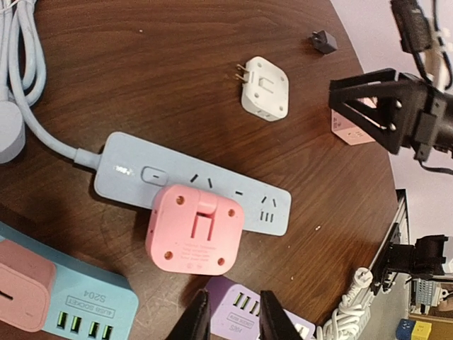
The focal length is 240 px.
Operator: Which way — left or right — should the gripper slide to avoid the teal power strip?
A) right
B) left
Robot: A
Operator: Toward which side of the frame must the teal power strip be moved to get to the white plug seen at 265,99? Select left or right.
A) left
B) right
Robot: B
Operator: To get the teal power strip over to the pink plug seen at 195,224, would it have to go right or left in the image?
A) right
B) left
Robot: A
